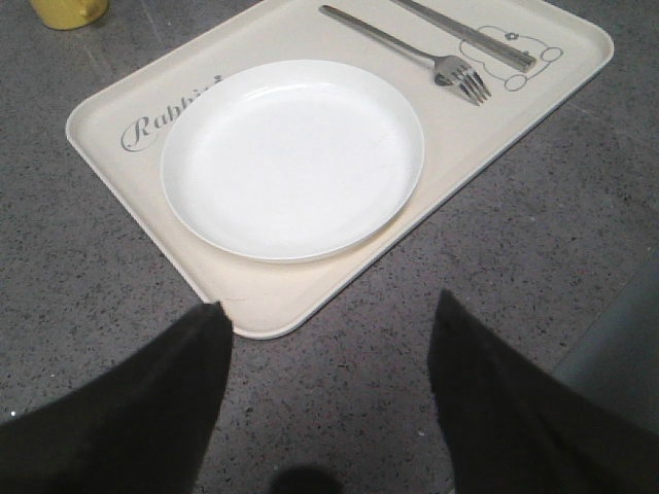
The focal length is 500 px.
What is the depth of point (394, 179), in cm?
34.9
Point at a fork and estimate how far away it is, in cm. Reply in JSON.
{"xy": [451, 71], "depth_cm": 40.9}
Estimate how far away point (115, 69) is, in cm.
44.9
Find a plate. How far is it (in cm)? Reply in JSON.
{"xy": [296, 156], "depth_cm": 37.0}
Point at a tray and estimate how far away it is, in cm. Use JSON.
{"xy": [117, 128], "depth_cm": 40.3}
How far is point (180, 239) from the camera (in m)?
0.34
